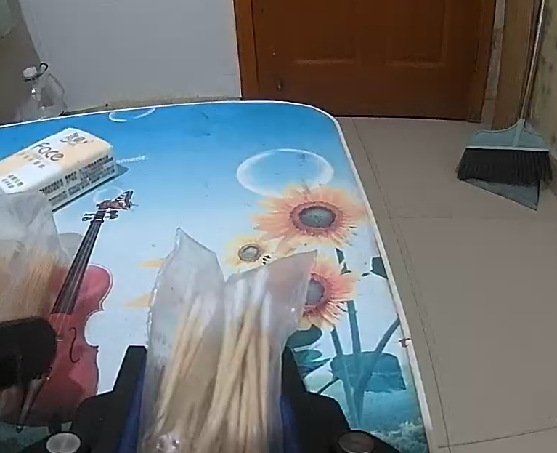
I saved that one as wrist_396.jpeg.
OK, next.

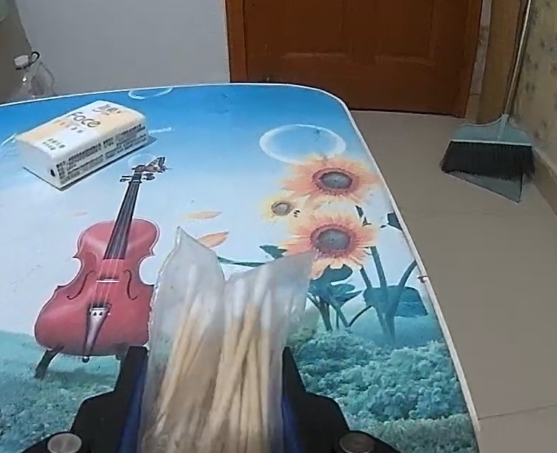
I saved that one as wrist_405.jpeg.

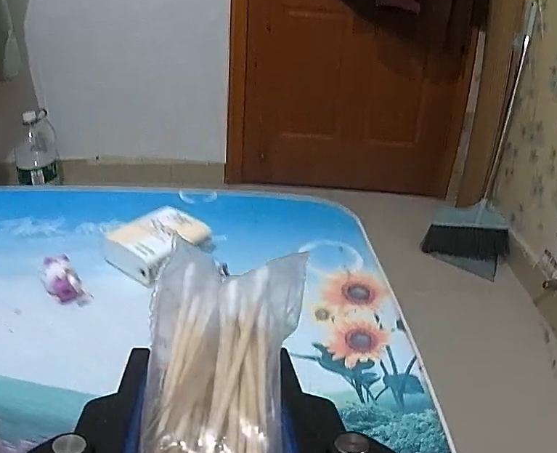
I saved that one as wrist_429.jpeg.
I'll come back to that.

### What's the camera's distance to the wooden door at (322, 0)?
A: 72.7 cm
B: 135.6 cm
B: 135.6 cm

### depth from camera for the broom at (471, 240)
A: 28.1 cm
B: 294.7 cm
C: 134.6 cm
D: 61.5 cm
C: 134.6 cm

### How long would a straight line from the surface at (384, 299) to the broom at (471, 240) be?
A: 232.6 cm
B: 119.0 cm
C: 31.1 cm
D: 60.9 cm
B: 119.0 cm

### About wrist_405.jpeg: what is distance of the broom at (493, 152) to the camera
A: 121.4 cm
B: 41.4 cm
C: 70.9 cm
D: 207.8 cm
A: 121.4 cm

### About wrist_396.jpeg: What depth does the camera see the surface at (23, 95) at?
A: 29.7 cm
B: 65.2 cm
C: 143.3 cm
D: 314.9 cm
C: 143.3 cm

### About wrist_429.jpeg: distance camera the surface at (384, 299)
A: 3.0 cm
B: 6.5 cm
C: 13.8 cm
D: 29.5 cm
D: 29.5 cm

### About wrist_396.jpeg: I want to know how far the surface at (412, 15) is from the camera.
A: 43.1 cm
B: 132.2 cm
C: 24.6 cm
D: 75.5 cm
B: 132.2 cm

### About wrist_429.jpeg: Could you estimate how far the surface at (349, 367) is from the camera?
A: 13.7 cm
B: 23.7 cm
B: 23.7 cm

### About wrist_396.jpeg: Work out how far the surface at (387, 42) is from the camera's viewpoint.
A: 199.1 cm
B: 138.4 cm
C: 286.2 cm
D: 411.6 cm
B: 138.4 cm

